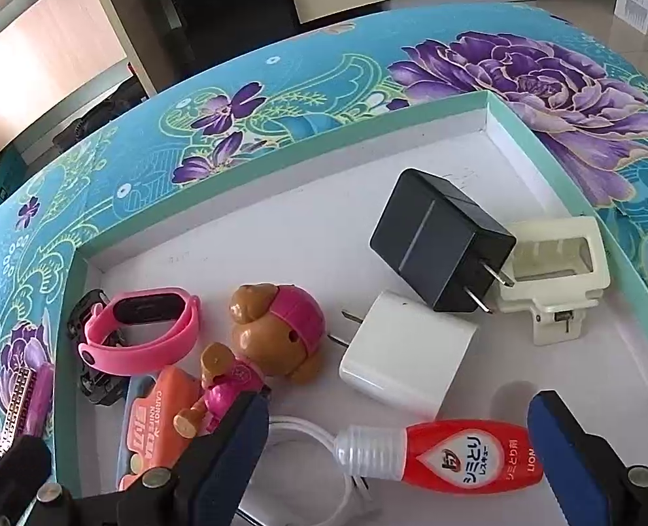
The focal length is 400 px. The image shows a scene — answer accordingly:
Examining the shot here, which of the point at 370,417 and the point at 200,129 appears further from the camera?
the point at 200,129

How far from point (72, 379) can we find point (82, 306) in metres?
0.04

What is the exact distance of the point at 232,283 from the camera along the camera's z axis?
8.59 inches

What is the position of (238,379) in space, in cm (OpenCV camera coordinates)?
(-3.3, 4.3, 14.5)

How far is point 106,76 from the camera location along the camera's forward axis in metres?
1.30

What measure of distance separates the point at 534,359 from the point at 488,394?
2.6cm

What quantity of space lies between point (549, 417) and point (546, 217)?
0.14m

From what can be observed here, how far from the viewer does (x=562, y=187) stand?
0.17m

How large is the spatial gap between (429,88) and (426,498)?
0.26 metres

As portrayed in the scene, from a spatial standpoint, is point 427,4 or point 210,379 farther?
point 427,4

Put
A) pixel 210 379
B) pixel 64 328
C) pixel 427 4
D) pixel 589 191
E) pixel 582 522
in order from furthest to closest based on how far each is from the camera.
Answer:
pixel 427 4 → pixel 64 328 → pixel 589 191 → pixel 210 379 → pixel 582 522

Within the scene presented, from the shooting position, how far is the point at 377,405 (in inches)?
6.32

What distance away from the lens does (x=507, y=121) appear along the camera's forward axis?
204 millimetres

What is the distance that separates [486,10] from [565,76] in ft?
0.49

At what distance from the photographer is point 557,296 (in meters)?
0.14

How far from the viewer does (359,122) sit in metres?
0.22

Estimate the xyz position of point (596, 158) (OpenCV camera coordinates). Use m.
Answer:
(0.162, -0.068, 0.197)

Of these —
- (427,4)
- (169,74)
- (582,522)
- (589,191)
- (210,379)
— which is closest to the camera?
(582,522)

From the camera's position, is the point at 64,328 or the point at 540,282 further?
the point at 64,328

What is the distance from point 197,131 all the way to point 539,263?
0.28 metres

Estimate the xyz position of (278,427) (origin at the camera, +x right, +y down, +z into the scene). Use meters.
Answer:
(-0.020, 0.064, 0.149)

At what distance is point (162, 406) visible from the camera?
0.543 feet

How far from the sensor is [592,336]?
147 mm
